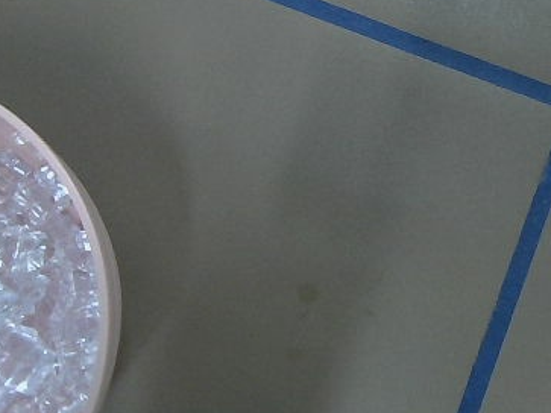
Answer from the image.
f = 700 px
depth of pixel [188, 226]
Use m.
0.366 m.
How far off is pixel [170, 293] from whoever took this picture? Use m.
0.365 m.
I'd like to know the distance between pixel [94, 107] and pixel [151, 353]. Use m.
0.129 m.
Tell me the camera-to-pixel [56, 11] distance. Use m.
0.382 m.
